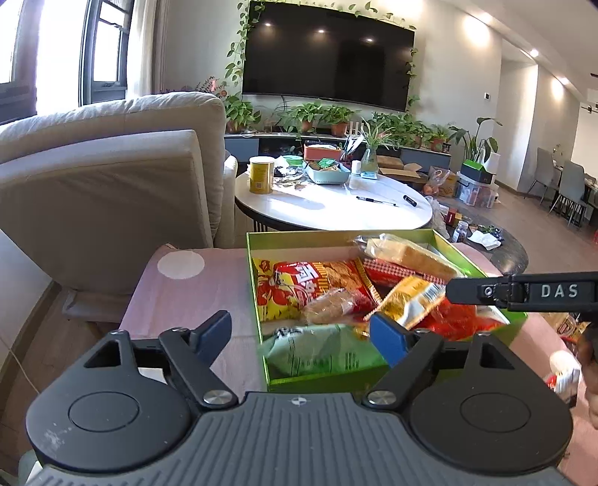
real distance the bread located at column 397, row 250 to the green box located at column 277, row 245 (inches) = 5.7
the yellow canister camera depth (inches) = 35.3
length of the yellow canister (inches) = 5.1
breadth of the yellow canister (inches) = 3.1
